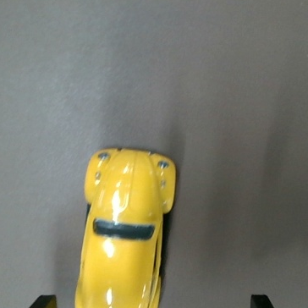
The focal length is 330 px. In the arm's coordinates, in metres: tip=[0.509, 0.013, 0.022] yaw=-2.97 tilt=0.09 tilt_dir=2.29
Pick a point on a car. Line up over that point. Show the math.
Car: pixel (121, 245)
Going straight down, the gripper lands at: (154, 291)
Offset right in the image ≈ -0.015 m
Offset up in the image ≈ 0.028 m
Image right, in the arm's axes = (cos(yaw), sin(yaw)) = (cos(-2.97), sin(-2.97)) = (-0.985, -0.171)
Image up, in the arm's axes = (-sin(yaw), cos(yaw)) = (0.171, -0.985)
Move = offset right × image right + offset up × image up = -0.015 × (-0.985, -0.171) + 0.028 × (0.171, -0.985) = (0.020, -0.025) m
Goal = tip + move = (0.509, 0.013) + (0.020, -0.025) = (0.529, -0.012) m
Distance to move = √(0.020² + (-0.025)²) = 0.032 m
Lined up already (within 0.02 m)? 0.032 ≥ 0.02, so no
